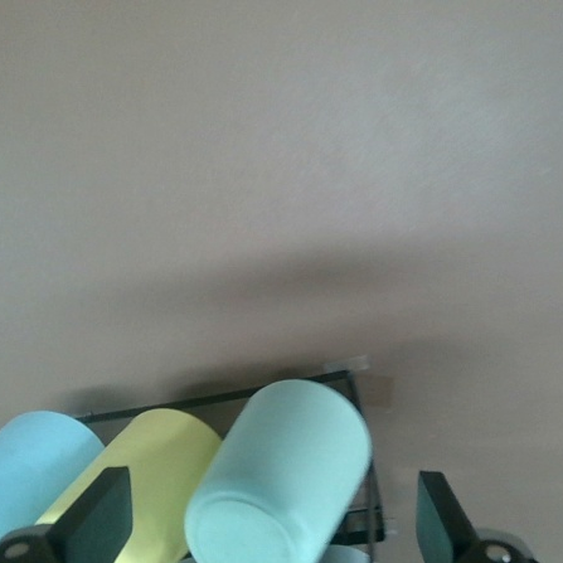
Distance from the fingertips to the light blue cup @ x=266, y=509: 3.3 centimeters.
